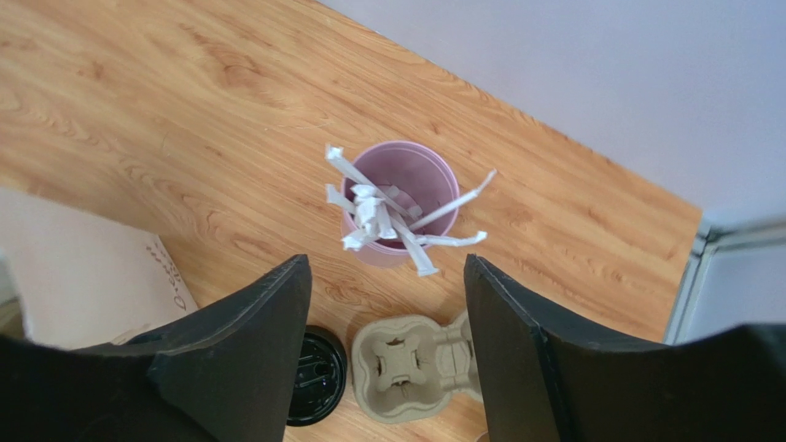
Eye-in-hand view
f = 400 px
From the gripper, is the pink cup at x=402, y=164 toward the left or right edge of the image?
Right.
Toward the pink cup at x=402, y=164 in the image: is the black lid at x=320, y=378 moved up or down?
Up.
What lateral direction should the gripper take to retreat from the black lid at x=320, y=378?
Right.
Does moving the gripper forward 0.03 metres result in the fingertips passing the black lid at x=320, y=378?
No.
